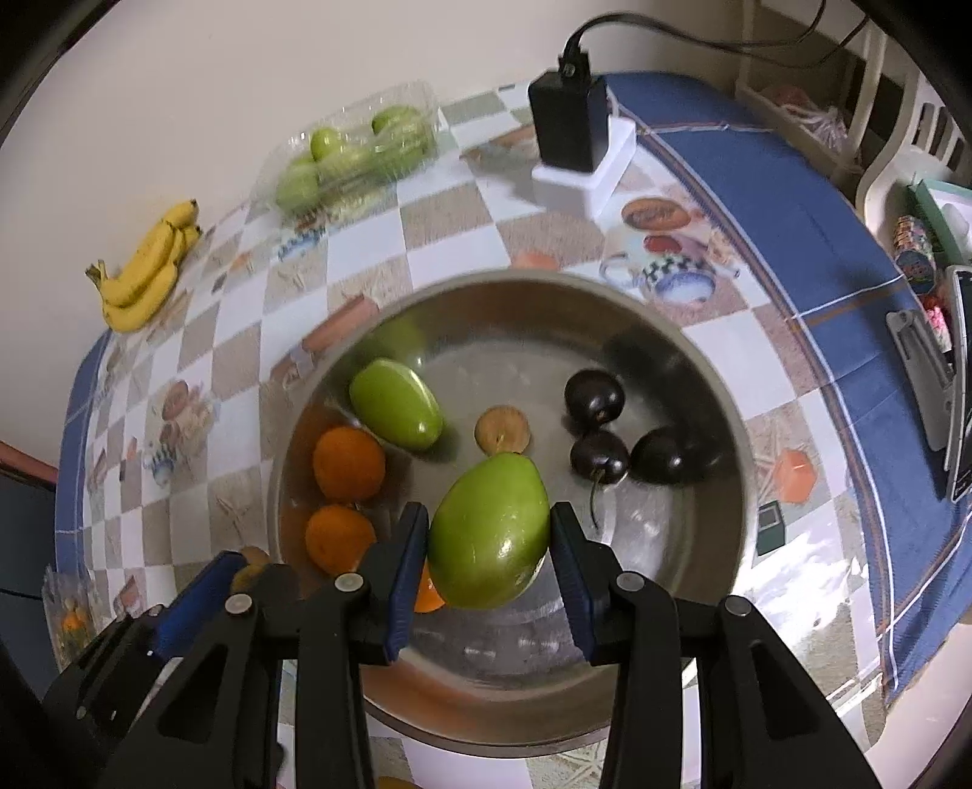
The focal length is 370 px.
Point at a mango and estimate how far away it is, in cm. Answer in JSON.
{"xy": [489, 541], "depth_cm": 10.3}
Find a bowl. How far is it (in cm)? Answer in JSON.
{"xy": [717, 389], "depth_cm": 14.1}
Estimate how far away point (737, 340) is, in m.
0.176
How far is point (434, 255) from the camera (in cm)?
24.1
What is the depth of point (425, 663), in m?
0.159
